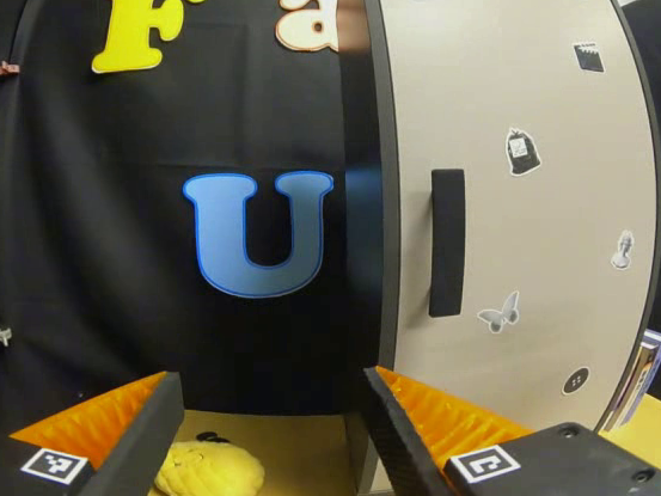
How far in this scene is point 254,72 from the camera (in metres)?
0.76

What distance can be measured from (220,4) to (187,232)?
0.64 meters

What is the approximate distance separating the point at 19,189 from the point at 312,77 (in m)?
0.75

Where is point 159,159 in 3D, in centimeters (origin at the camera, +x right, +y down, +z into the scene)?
(-36.4, -21.0, 73.7)

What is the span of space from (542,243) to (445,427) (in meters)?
0.30

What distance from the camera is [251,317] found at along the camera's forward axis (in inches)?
32.25

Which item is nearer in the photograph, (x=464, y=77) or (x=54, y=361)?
(x=464, y=77)

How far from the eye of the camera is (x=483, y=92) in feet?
1.05

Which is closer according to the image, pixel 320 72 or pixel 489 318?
pixel 489 318

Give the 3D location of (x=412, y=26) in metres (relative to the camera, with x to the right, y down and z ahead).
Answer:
(0.091, -0.240, 0.312)

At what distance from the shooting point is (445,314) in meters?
0.32

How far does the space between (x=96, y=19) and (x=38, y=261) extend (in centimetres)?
69.5

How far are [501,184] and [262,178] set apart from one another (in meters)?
0.56

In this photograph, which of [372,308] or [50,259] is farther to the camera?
[50,259]

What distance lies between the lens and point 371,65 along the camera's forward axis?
32.9cm

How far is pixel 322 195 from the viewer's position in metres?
0.81

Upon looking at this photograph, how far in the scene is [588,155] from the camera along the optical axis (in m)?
0.33

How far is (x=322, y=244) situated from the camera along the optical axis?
2.710ft

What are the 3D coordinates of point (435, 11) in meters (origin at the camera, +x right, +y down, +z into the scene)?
(0.119, -0.263, 0.308)

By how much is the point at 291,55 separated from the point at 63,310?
86.7 centimetres

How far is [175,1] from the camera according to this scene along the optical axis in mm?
688
